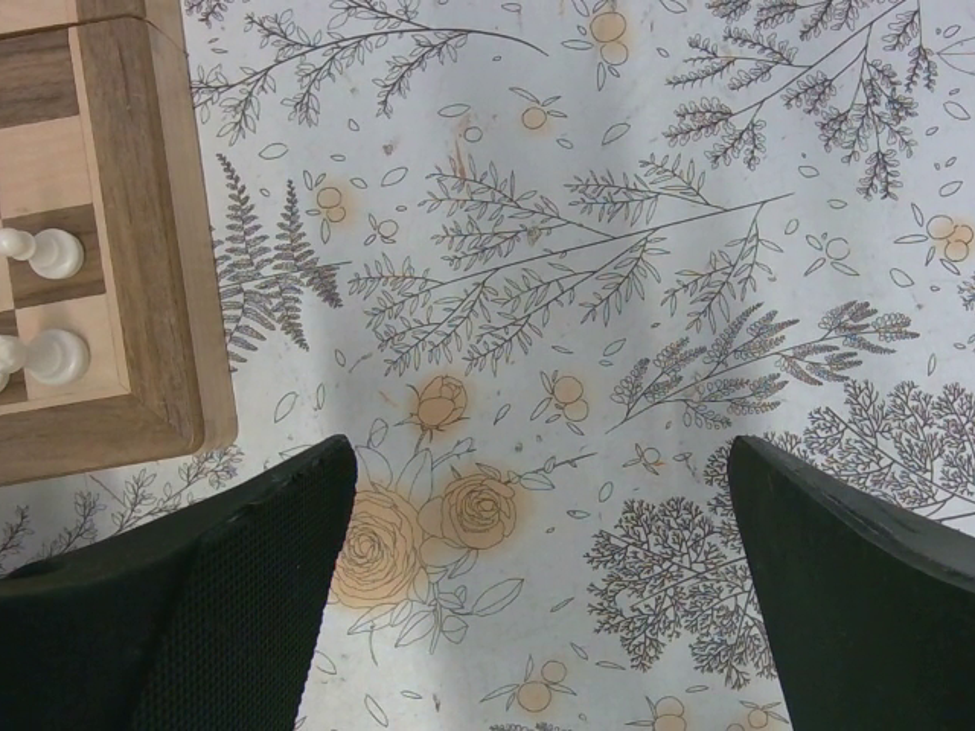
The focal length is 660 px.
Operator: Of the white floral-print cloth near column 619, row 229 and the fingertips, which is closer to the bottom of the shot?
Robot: the fingertips
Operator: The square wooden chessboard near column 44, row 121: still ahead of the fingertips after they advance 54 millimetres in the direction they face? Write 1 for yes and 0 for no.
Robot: 1
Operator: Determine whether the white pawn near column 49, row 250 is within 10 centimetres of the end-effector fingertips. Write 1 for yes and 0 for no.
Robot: 0
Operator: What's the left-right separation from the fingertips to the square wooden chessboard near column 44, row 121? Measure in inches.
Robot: left by 6.4 inches
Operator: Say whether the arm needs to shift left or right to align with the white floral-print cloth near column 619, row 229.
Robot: right
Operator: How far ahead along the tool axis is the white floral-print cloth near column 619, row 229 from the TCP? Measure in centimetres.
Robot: 10.6 centimetres
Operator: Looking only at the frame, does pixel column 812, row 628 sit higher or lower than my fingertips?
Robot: lower
